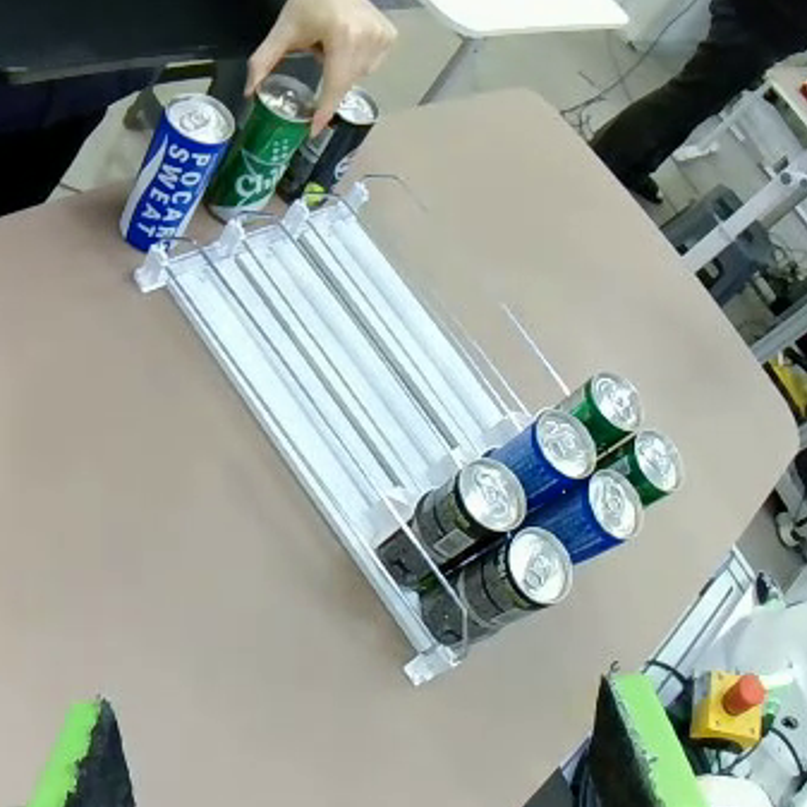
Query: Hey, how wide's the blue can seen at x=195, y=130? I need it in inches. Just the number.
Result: 2.0
